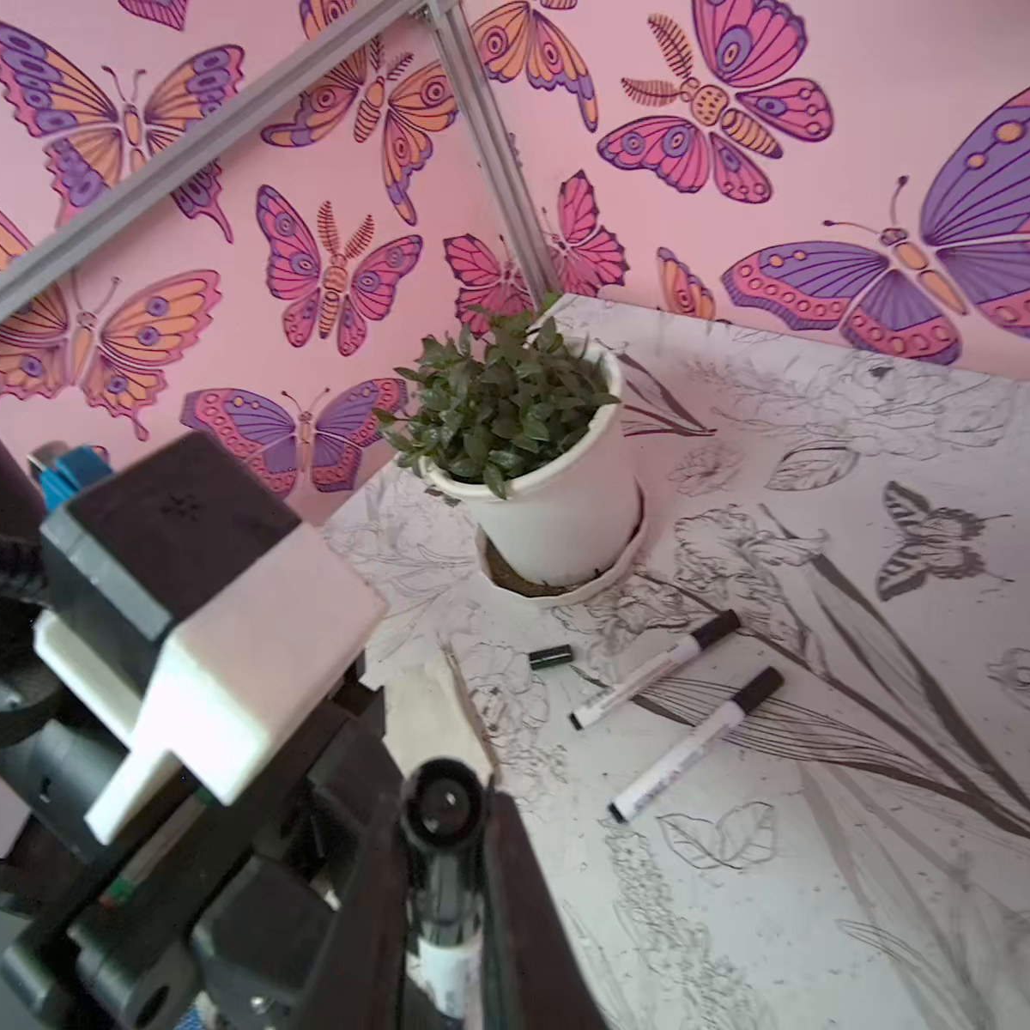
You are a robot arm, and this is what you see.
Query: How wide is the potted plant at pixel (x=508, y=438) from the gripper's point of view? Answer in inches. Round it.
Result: Around 6 in
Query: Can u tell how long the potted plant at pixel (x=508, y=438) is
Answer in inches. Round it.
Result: Around 9 in
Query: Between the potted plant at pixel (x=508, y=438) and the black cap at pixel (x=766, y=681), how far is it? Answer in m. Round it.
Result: Around 0.23 m
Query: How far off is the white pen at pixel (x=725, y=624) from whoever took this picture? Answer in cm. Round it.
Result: Around 41 cm
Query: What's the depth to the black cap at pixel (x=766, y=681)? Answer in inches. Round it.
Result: Around 15 in
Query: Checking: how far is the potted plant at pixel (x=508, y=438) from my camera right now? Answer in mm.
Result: Around 430 mm
